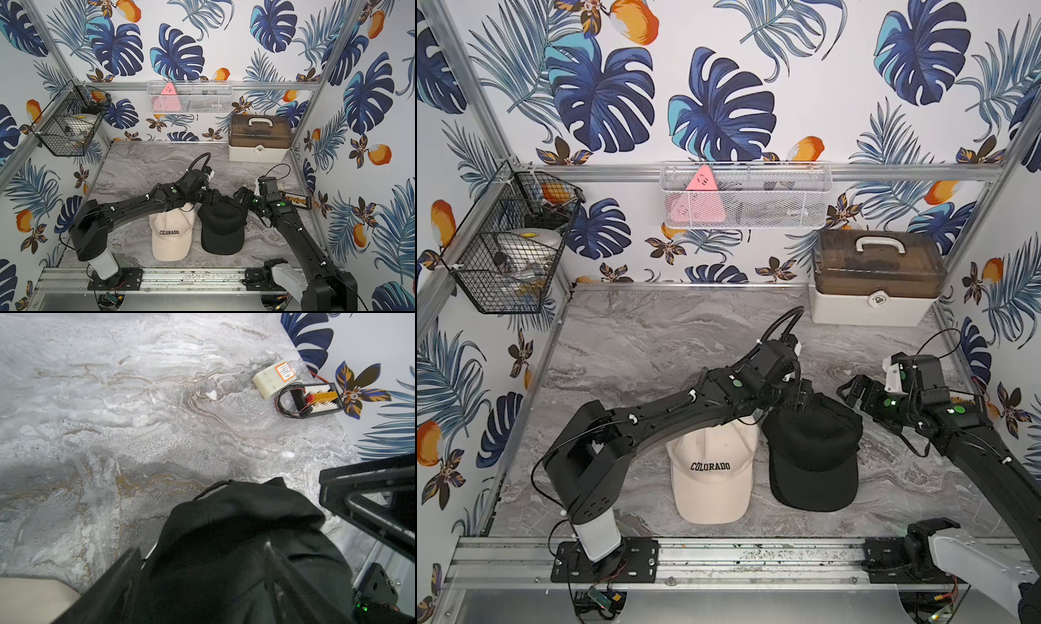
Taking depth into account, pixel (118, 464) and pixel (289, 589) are 21.2 cm apart.
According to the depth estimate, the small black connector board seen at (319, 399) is 37.3 cm from the camera.
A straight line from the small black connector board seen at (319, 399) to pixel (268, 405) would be 12.7 cm long.
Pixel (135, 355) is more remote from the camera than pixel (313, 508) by 6.7 cm.
